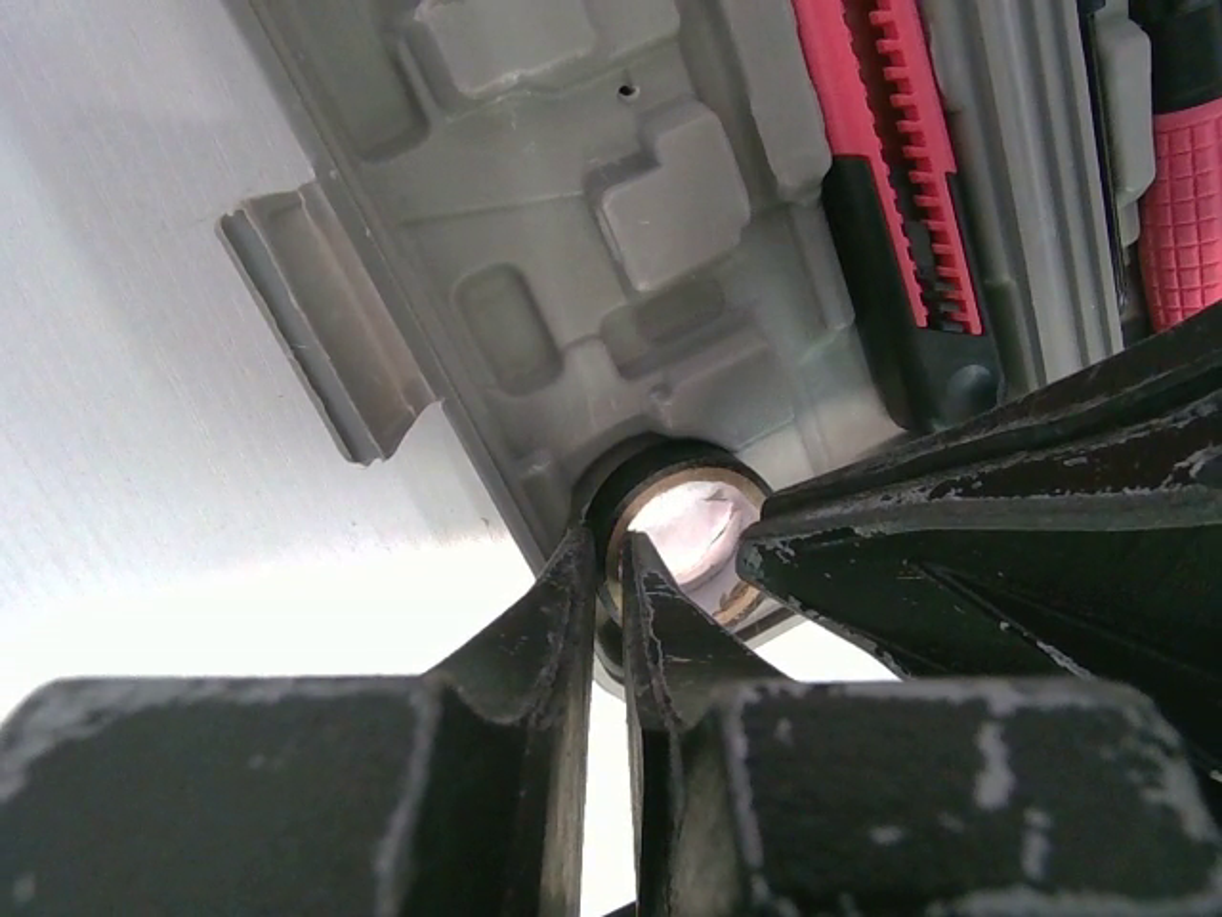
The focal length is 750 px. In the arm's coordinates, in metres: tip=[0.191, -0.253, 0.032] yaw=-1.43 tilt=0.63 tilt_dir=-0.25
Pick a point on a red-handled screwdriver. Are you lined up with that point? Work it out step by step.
Red-handled screwdriver: pixel (1180, 205)
Where the gripper would land, going straight down: (605, 552)
Error right in the picture: about 0.133 m
Error up in the picture: about 0.066 m
Picture right, in the arm's axes = (cos(yaw), sin(yaw)) = (cos(-1.43), sin(-1.43)) = (0.140, -0.990)
Picture up, in the arm's axes = (-sin(yaw), cos(yaw)) = (0.990, 0.140)
Move = error right * picture right + error up * picture up = 0.133 * (0.140, -0.990) + 0.066 * (0.990, 0.140) = (0.084, -0.122) m
New position = tip + move = (0.191, -0.253) + (0.084, -0.122) = (0.275, -0.375) m
Length of the move = sqrt(0.084^2 + (-0.122)^2) = 0.148 m
Lined up (within 0.02 m)? 0.148 >= 0.02, so no
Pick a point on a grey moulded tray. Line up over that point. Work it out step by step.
Grey moulded tray: pixel (558, 234)
Where the gripper would land, going straight down: (605, 552)
Error right in the picture: about -0.005 m
Error up in the picture: about 0.061 m
Picture right, in the arm's axes = (cos(yaw), sin(yaw)) = (cos(-1.43), sin(-1.43)) = (0.140, -0.990)
Picture up, in the arm's axes = (-sin(yaw), cos(yaw)) = (0.990, 0.140)
Move = error right * picture right + error up * picture up = -0.005 * (0.140, -0.990) + 0.061 * (0.990, 0.140) = (0.060, 0.013) m
New position = tip + move = (0.191, -0.253) + (0.060, 0.013) = (0.251, -0.240) m
Length of the move = sqrt(0.060^2 + 0.013^2) = 0.061 m
Lined up to begin with (within 0.02 m)? 0.061 >= 0.02, so no
